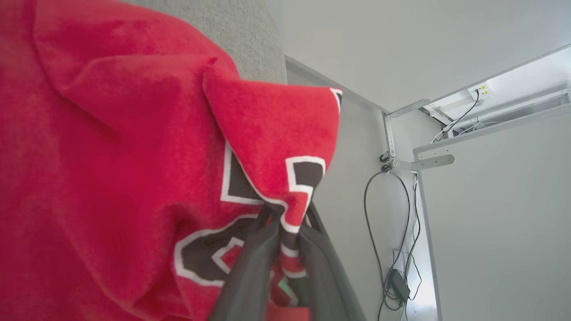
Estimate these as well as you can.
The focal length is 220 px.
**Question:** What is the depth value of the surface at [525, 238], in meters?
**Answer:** 0.533 m

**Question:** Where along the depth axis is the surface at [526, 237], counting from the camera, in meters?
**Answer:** 0.531 m

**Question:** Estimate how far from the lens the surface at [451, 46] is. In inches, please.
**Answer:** 23.0 in

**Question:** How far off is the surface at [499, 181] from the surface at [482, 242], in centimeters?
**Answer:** 17.4 cm

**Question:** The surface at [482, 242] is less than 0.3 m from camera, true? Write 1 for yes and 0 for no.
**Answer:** 0

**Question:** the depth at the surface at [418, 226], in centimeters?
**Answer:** 79.3 cm

